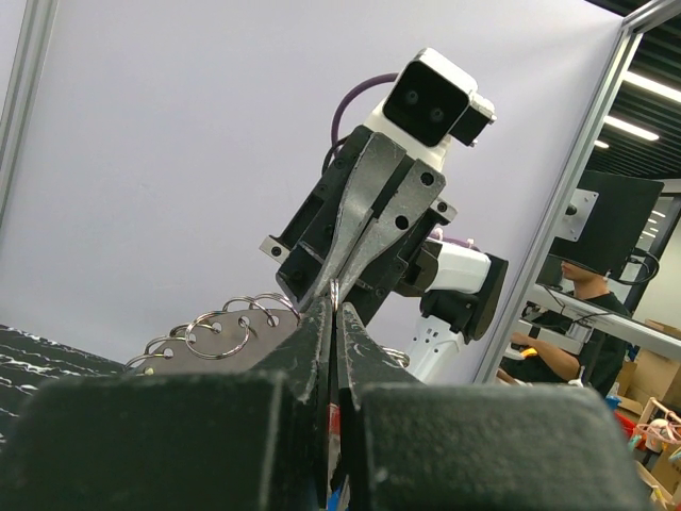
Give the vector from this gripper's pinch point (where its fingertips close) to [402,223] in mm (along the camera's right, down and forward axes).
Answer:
(35, -39, 76)

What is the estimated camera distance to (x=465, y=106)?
235 millimetres

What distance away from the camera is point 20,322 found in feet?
2.739

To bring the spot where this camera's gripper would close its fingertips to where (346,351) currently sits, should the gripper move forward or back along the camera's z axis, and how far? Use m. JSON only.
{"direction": "back", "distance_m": 0.055}

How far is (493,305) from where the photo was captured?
58.7 centimetres

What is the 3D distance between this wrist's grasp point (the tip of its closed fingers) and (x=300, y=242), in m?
0.094

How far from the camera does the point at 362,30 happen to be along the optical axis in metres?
0.766

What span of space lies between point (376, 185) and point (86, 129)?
2.564ft

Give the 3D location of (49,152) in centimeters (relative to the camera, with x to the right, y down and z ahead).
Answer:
(-56.2, -20.5, 78.8)

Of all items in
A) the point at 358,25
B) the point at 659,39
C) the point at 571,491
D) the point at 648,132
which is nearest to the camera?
the point at 571,491

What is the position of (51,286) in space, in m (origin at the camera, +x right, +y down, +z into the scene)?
(-0.585, 0.056, 0.827)

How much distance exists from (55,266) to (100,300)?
11.0cm

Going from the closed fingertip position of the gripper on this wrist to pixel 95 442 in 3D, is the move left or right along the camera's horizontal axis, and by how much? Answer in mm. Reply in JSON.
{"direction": "left", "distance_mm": 17}

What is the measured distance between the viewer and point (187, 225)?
2.672ft

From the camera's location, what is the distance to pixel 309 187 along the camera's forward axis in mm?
808

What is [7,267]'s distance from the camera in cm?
82.0

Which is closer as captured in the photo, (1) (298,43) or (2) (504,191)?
(1) (298,43)

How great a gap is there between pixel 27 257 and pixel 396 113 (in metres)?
0.875

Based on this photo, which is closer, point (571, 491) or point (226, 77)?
point (571, 491)

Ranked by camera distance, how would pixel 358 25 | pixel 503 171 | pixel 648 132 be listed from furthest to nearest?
pixel 648 132
pixel 503 171
pixel 358 25

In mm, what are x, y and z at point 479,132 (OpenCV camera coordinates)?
(83, -77, 251)

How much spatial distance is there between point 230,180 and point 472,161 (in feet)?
1.556

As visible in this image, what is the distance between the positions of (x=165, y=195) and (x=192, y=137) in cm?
12.3

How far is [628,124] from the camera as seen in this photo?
3.834 metres

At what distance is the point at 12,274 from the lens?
0.823m

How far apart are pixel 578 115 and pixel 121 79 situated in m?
0.877
